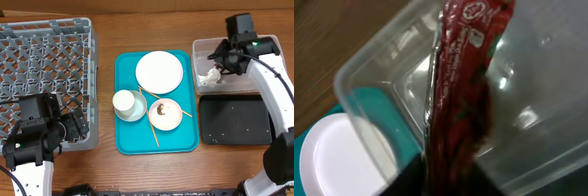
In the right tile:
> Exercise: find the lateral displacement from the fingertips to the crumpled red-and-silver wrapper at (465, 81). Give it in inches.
Right: 0.5 inches
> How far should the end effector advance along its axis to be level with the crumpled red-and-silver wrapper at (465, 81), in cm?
0.9 centimetres
